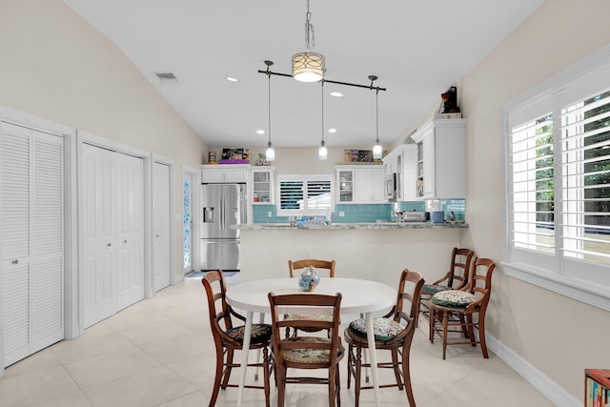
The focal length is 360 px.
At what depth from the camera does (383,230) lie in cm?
403

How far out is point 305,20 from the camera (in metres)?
3.38

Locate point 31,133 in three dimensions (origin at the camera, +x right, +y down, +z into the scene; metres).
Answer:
(-2.52, -0.64, 3.29)

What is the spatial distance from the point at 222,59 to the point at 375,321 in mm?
3669

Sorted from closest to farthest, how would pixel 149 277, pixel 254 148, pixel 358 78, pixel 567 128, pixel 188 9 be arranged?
pixel 567 128, pixel 188 9, pixel 358 78, pixel 149 277, pixel 254 148

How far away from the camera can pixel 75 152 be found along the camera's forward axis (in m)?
3.78

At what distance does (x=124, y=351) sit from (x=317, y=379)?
224cm

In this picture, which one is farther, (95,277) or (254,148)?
(254,148)

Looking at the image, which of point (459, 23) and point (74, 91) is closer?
point (459, 23)

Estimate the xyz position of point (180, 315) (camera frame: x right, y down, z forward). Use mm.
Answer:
(-1555, 1406, 4457)

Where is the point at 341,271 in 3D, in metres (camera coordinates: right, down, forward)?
(0.41, 0.76, 4.02)

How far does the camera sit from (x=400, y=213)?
219 inches

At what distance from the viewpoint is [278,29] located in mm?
3592

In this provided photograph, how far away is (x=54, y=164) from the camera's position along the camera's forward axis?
3.58m

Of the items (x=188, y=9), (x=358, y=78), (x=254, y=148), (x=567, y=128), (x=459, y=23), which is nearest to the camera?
(x=567, y=128)

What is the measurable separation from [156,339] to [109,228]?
161 centimetres

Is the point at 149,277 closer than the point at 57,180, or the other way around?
the point at 57,180

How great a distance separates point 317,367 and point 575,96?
2.27m

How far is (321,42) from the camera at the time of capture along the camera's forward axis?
364cm

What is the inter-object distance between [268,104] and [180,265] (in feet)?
10.6

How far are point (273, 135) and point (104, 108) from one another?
3.39m

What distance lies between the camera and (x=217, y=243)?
7324 mm

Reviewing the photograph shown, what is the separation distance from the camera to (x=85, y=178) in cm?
402
